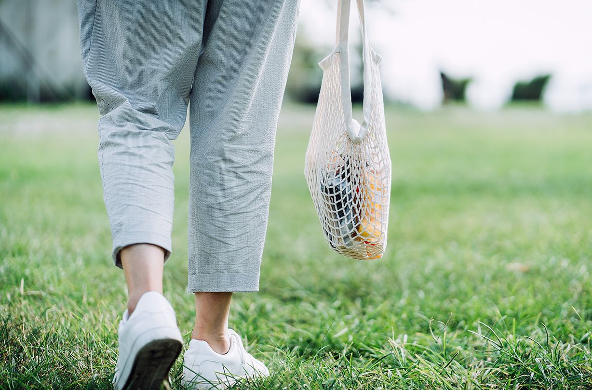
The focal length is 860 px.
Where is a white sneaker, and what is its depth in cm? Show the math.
Position in the image: (147, 344)
Endpoints: (135, 388), (160, 294)
Size in the image = sqrt((160 - 135)**2 + (388 - 294)**2) = 97 px
Real size ~ 15.0 cm
Distance from the camera = focal length * real size / size in the image = 860 * 15.0 / 97 = 133.0 cm
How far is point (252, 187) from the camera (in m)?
1.535
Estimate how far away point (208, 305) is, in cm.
153.8
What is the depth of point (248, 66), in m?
1.509
